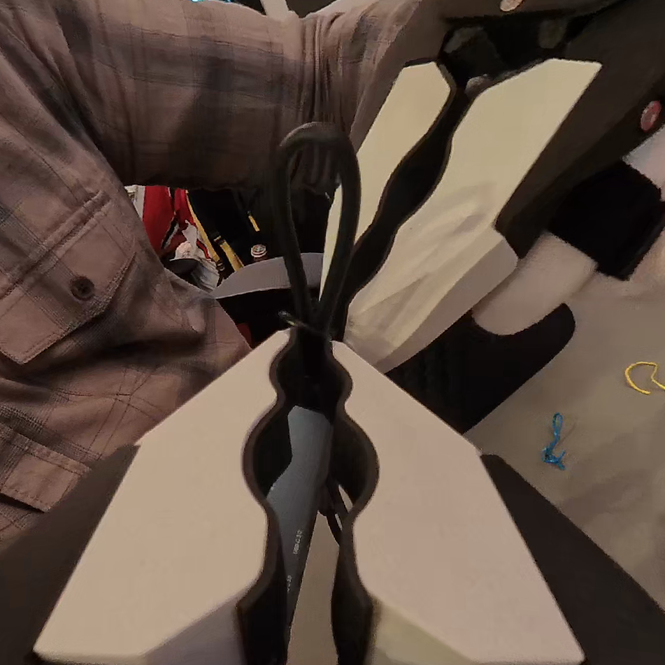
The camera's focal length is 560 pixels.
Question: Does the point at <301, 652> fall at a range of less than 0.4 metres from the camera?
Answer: yes

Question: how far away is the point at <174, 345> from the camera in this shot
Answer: 0.394 metres, roughly.

